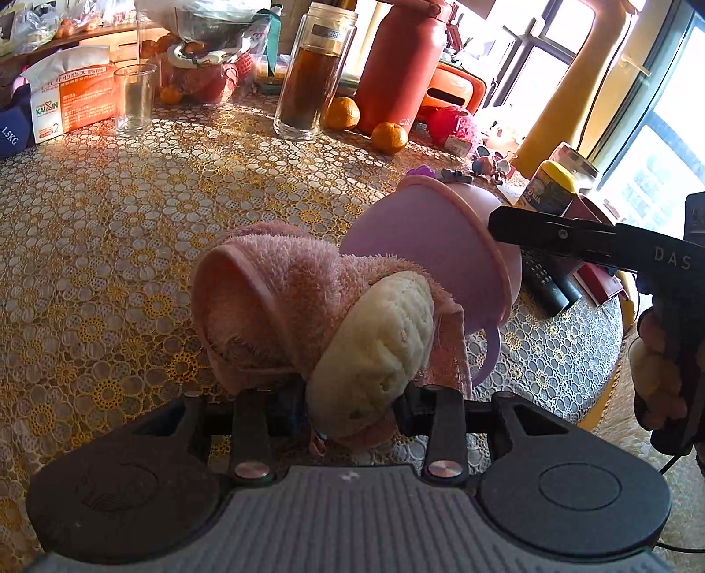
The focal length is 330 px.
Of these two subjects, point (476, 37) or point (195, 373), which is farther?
point (476, 37)

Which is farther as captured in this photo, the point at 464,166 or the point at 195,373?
the point at 464,166

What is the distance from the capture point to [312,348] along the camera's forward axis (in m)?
0.11

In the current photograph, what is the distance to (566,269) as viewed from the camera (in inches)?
14.40

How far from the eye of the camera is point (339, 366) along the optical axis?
9.9 centimetres

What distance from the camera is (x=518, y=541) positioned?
38 mm

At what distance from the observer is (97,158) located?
10.01 inches

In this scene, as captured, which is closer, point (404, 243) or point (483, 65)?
point (404, 243)

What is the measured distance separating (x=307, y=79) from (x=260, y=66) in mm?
181

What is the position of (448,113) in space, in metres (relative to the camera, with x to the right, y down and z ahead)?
(0.175, -0.316, 0.498)

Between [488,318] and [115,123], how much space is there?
1.428ft

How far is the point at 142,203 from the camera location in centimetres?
23.7

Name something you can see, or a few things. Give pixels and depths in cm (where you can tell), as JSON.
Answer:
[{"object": "empty glass", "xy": [134, 99]}, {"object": "red thermos", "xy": [403, 66], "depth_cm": 37.5}, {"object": "pink fluffy towel toy", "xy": [282, 303], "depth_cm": 10.9}, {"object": "cup", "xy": [422, 246], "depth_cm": 16.9}, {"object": "lace-covered table", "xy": [110, 246]}, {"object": "yellow-lidded jar", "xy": [550, 185], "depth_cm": 34.5}]

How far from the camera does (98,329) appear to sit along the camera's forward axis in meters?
0.16

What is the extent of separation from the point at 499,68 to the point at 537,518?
305.5 cm

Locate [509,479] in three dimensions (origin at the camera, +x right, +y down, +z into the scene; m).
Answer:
(0.032, 0.037, 0.053)

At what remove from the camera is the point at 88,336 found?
155 mm

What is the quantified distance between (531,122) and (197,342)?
3026 millimetres
